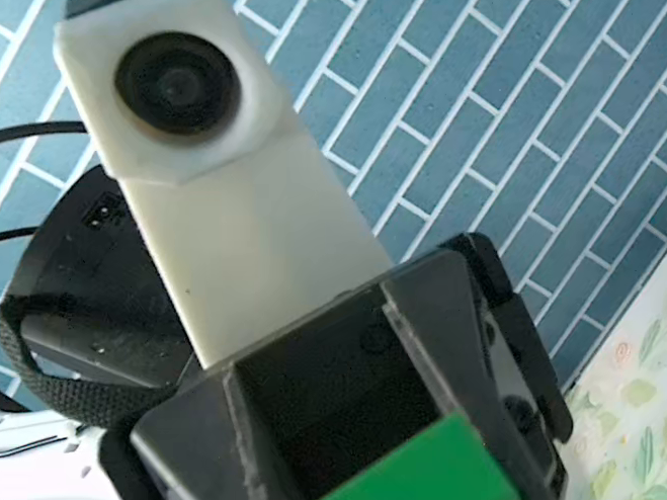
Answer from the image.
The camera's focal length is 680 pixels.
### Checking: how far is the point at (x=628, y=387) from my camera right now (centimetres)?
Roughly 60.7 cm from the viewpoint.

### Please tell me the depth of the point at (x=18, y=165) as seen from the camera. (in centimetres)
It's 73.0 cm away.

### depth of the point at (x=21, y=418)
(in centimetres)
Around 45.6 cm.

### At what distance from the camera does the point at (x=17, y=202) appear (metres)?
That's 0.742 m.

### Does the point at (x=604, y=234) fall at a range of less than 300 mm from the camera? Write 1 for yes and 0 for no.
0

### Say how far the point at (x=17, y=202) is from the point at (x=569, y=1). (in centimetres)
About 52.8 cm.

